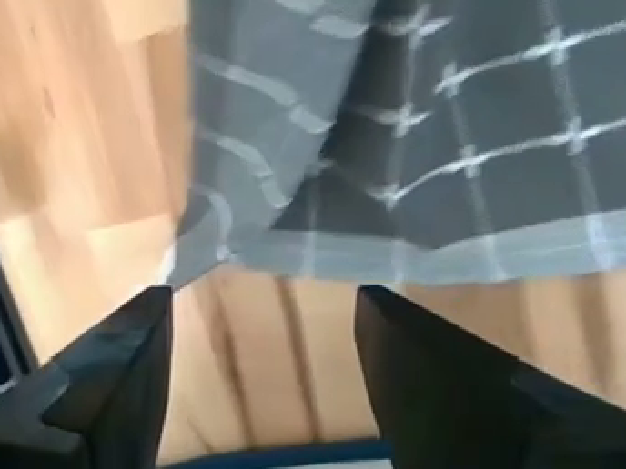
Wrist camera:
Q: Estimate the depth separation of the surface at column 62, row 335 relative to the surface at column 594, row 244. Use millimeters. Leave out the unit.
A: 70
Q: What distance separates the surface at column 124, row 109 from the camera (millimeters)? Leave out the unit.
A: 236
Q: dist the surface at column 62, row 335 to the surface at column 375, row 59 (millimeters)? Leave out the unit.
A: 196
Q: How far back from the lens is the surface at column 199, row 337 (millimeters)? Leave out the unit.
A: 265
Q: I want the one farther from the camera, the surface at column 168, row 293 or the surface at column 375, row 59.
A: surface at column 375, row 59
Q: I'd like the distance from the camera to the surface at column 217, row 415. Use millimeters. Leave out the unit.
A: 276
